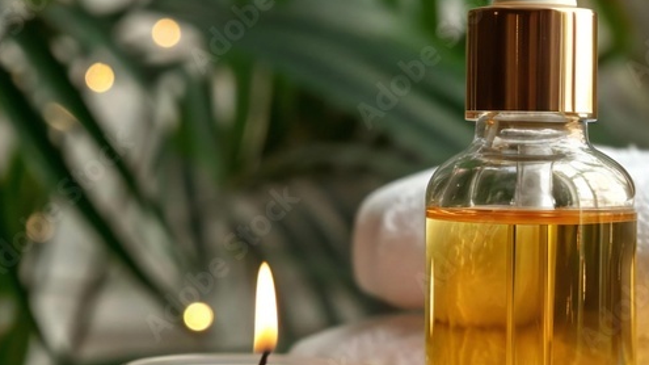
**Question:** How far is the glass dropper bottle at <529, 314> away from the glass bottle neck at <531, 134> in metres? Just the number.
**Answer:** 0.03

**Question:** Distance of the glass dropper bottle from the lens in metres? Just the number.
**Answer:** 0.33

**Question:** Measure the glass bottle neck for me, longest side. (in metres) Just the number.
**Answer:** 0.02

